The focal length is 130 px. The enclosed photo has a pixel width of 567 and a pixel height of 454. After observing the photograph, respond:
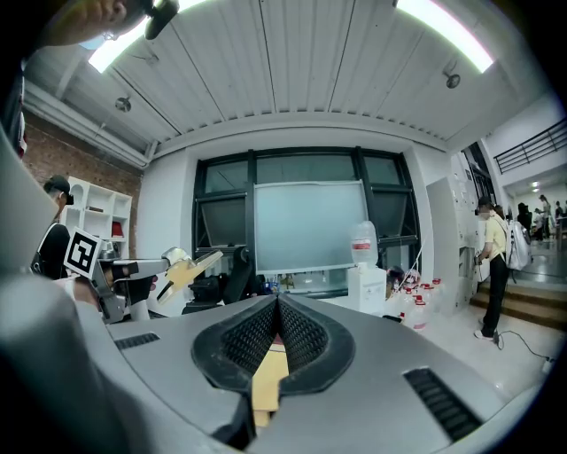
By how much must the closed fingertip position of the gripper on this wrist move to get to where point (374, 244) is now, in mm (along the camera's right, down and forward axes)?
(896, 111, 1042)

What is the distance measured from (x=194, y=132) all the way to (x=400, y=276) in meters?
3.744

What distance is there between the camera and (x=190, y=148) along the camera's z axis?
159.4 centimetres

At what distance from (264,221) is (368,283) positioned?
4.628 feet

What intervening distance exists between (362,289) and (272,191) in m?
1.576

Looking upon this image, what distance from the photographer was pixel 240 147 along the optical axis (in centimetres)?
174.0

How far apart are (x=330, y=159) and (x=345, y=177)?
1.240 feet

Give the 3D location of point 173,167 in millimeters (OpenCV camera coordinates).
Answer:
(-1640, -905, 1588)

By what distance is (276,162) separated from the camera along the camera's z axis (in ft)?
6.356

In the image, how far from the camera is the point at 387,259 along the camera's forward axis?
1902mm

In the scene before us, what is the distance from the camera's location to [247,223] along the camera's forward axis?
1723mm

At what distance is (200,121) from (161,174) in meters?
0.998

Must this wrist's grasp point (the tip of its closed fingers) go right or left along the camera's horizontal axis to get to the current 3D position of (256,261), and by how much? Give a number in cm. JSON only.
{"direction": "left", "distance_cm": 34.3}

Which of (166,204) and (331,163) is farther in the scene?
(331,163)

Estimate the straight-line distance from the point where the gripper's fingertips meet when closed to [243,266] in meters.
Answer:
1.289

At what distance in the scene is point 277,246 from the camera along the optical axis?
5.813 feet

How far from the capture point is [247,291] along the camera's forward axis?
1.696 meters

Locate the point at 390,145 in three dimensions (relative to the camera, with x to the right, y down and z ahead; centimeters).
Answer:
(174.2, -131.8, 162.5)

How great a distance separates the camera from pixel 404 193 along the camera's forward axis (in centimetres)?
168.9

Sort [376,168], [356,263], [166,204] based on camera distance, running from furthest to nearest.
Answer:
1. [376,168]
2. [166,204]
3. [356,263]

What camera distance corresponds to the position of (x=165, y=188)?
1.561 m

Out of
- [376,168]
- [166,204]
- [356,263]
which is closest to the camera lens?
[356,263]

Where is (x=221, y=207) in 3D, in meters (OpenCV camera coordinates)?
(-0.890, -0.281, 1.836)

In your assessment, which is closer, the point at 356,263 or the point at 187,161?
the point at 356,263

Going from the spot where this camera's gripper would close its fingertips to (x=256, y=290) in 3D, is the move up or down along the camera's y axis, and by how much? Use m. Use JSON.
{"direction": "down", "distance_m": 0.770}

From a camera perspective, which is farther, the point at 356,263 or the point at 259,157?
the point at 259,157

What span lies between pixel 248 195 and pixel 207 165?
1005 mm
